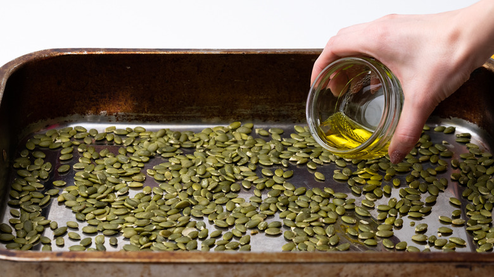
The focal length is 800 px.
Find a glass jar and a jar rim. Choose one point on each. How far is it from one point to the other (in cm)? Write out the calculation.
Glass jar: pixel (354, 107), depth ≈ 56.4 cm
Jar rim: pixel (387, 94), depth ≈ 51.4 cm
Offset in the image plane ≈ 1.6 cm
Depth offset = 56.4 - 51.4 = 5.0 cm
Straight-line distance = √(offset in the image plane² + depth offset²) = √(1.6² + 5.0²) = 5.2 cm
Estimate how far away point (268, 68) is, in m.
0.62
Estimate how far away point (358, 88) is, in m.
0.56
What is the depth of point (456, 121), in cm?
63.9
